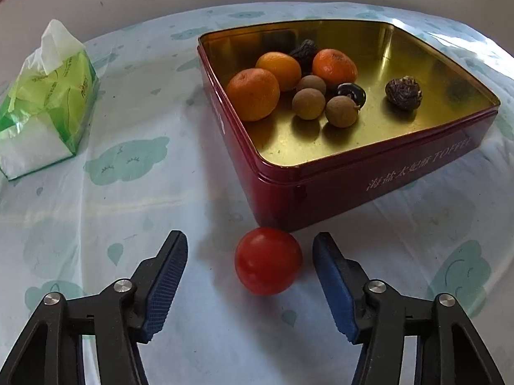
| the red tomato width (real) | 0.029 meters |
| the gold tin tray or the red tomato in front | The red tomato |
